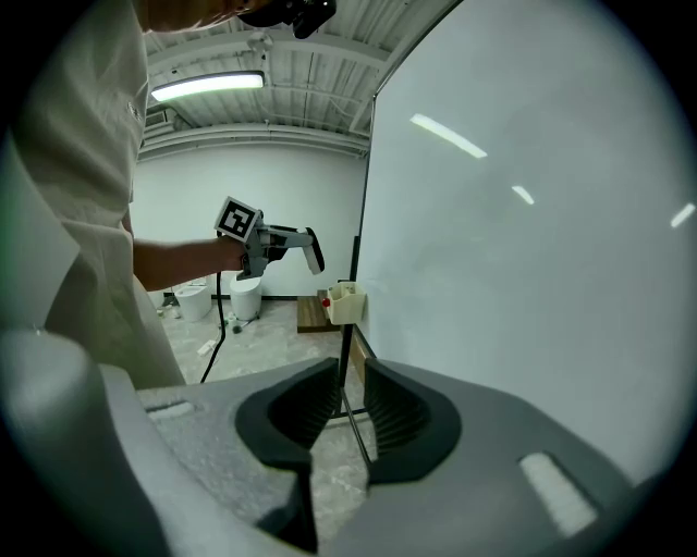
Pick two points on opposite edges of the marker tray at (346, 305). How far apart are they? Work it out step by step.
Actual span ≈ 10.6 cm
Edges: (329, 303), (364, 303)
Span in pixels = 364 - 329 = 35 px
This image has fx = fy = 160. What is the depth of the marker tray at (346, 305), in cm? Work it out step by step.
Distance = focal length × actual span / span in pixels = 160 × 10.6 / 35 = 48.5 cm
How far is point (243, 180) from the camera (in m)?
2.015
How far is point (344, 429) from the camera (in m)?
0.861
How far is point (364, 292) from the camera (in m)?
0.517
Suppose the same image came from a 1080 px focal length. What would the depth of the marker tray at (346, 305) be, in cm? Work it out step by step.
Distance = focal length × actual span / span in pixels = 1080 × 10.6 / 35 = 327.1 cm
